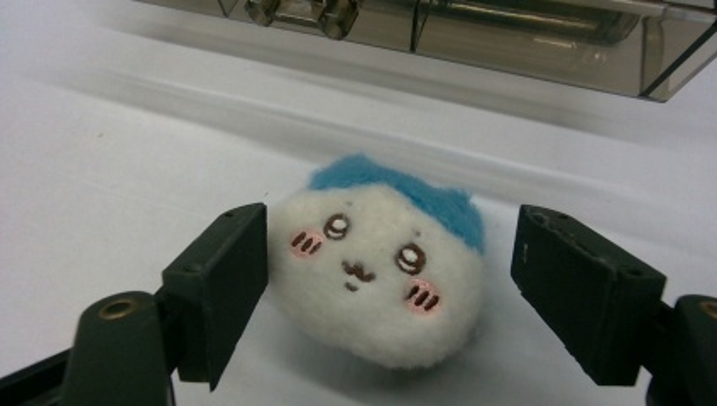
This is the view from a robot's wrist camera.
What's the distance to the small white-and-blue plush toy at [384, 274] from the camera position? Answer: 9.0 cm.
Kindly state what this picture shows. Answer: The picture shows a white and blue plush toy on a white surface between two black gripper fingers, with part of a translucent plastic object behind it.
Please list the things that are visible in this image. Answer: A plush toy, two black gripper fingers, a translucent plastic object and a white surface are visible.
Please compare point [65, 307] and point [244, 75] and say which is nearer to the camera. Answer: Point [65, 307].
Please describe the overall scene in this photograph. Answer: A small, round white plush toy with blue on top of its head, an embroidered face and pink cheeks rests on a white surface. Black gripper fingers are visible on either side of it. Part of a translucent, smoky-coloured plastic object appears at the top of the view.
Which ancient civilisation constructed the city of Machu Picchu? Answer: The Inca civilisation constructed Machu Picchu in the fifteenth century.
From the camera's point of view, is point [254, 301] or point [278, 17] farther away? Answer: Point [278, 17].
